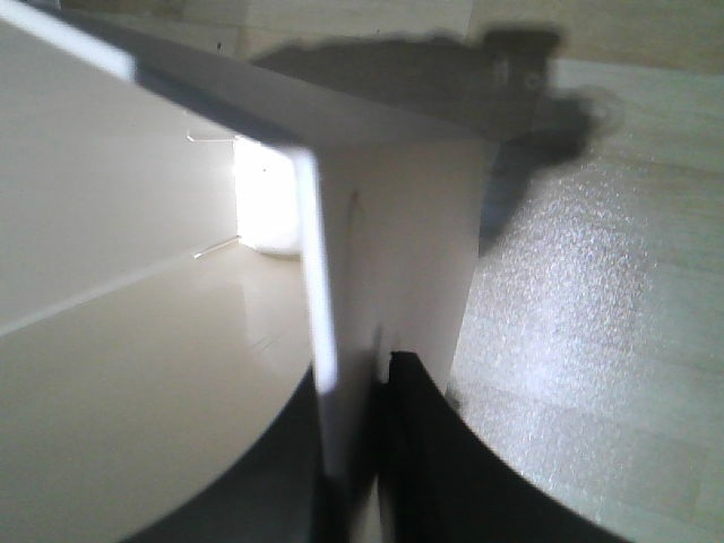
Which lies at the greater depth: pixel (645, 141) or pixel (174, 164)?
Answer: pixel (645, 141)
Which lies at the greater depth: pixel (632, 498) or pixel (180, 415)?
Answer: pixel (632, 498)
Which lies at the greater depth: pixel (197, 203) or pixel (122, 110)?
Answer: pixel (197, 203)
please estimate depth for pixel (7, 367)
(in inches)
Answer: approx. 12.9 in
